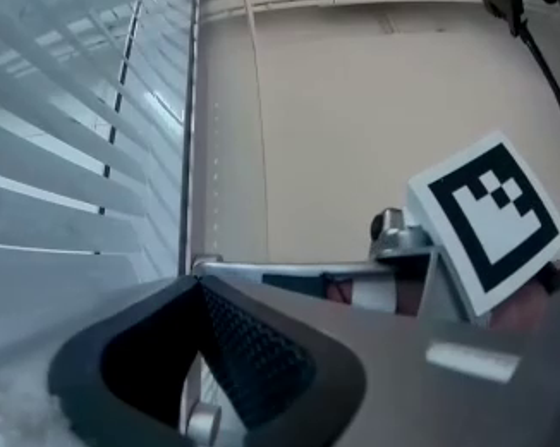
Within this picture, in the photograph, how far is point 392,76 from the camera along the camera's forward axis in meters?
1.677

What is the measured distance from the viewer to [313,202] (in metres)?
1.541

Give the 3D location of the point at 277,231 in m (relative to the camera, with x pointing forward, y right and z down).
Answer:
(1.508, -0.013, 0.043)

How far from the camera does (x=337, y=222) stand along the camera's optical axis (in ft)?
5.125

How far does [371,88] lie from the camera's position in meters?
1.648

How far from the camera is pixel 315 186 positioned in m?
1.548

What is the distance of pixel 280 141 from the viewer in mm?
1537

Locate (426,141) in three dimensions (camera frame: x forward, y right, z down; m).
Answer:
(1.663, 0.988, -0.468)

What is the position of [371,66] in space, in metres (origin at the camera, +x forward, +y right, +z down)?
(1.667, 0.720, -1.045)

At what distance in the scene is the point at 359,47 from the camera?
1677 mm

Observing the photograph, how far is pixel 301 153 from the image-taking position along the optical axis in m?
1.545

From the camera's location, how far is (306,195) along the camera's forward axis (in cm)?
153.7

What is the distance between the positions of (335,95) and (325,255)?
99.4 cm

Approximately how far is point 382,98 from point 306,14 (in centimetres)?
90.0

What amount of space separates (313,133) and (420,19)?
4.957 feet
